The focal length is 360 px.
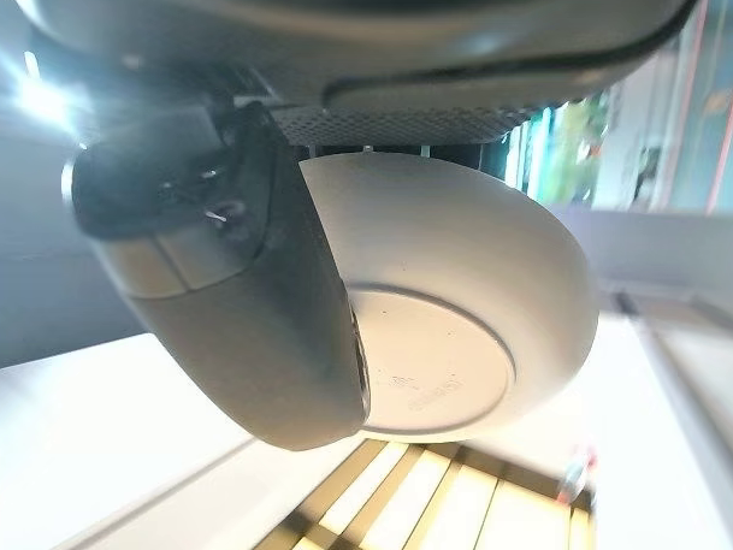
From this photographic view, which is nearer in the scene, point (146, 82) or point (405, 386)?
point (146, 82)

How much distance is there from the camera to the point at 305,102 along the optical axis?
6.8 cm

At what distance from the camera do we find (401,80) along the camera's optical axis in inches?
2.52

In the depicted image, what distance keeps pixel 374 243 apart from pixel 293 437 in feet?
0.181

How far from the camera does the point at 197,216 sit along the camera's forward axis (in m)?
0.046

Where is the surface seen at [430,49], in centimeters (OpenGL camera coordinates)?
(1.0, 3.4, -5.6)

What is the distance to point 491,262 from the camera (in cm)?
10.3

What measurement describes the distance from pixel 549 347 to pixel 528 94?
0.268ft

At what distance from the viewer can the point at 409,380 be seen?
0.434 ft

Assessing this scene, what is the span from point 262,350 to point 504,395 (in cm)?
9.9

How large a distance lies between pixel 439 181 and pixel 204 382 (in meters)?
0.080

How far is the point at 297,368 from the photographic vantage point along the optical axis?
0.220 feet

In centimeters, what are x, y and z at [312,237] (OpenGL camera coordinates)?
(-0.9, 0.6, -6.3)

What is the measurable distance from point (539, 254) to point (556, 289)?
0.013 m

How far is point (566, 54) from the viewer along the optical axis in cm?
5.4

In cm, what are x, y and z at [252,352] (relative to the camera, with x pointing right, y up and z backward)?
(-2.0, -1.3, -6.2)

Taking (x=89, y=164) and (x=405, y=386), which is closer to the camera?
(x=89, y=164)

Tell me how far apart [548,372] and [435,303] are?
0.051 metres

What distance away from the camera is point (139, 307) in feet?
0.186

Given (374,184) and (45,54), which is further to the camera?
(374,184)

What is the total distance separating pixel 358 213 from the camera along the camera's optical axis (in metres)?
0.106
